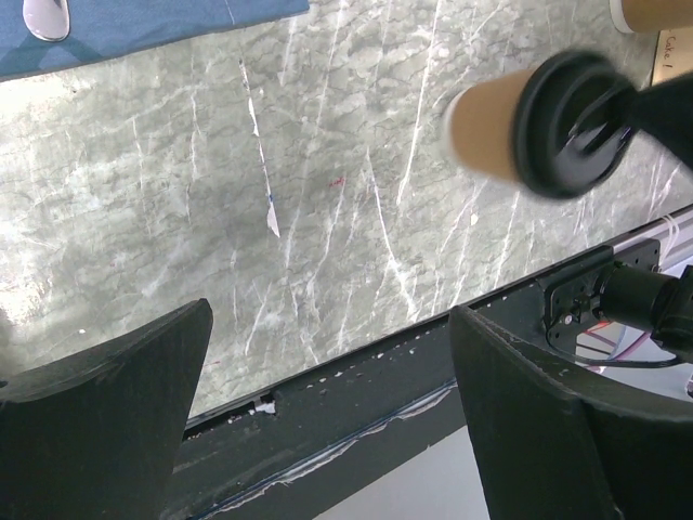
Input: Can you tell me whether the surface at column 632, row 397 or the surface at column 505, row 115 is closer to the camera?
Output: the surface at column 632, row 397
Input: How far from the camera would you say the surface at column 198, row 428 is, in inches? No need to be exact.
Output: around 11 inches
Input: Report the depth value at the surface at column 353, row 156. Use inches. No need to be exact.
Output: around 12 inches
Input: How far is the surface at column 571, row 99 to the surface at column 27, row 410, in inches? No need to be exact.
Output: around 10 inches
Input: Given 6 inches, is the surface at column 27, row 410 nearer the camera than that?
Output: yes
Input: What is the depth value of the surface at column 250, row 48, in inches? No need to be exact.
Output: around 10 inches
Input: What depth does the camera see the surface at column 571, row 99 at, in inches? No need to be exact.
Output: around 9 inches
